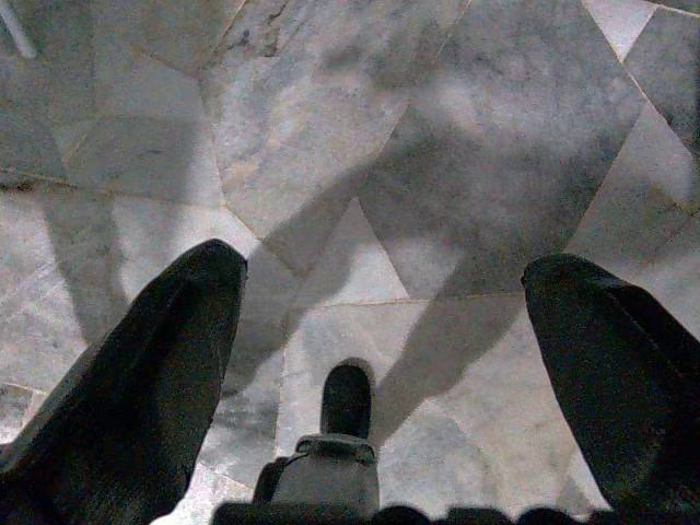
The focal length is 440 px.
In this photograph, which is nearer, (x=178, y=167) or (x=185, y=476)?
(x=185, y=476)

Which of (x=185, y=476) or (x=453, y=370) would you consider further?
(x=453, y=370)

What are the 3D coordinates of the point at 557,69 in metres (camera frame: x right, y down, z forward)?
(0.311, -0.285, 0.670)

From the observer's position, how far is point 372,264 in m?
0.649

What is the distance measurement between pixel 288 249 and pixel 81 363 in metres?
0.595

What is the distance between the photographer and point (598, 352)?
7.4 cm

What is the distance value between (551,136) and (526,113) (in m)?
0.051

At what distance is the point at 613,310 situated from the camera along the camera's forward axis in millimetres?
73

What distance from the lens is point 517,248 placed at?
65.2 cm

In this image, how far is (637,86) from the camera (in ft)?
2.196

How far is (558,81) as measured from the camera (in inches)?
26.31

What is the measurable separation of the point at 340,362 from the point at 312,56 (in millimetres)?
463

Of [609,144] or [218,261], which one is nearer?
[218,261]

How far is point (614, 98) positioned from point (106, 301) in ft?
2.677

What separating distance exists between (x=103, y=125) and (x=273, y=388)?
0.479 meters

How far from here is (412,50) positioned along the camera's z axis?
67.4 cm

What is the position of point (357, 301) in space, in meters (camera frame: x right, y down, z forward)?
(0.008, 0.064, 0.646)

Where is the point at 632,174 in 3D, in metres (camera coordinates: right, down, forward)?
(0.421, -0.124, 0.663)

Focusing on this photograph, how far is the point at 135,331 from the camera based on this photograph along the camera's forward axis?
0.064 m

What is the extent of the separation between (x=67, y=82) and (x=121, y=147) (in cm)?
14.0

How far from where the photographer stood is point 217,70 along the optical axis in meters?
0.682
